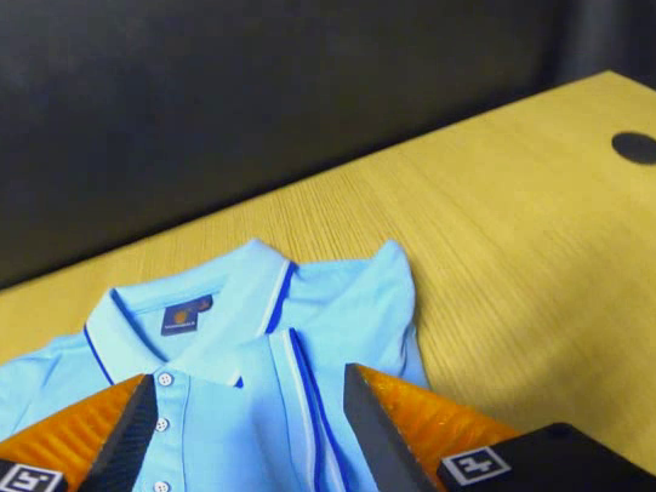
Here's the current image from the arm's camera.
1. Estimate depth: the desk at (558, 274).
20.9 cm
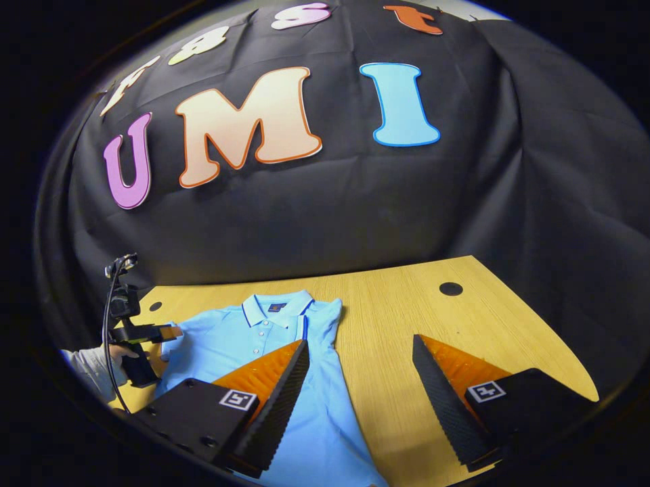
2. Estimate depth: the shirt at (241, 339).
36.9 cm
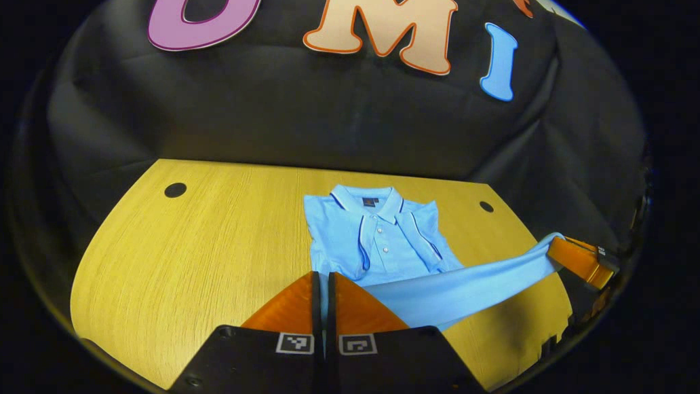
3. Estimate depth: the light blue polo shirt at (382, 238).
38.5 cm
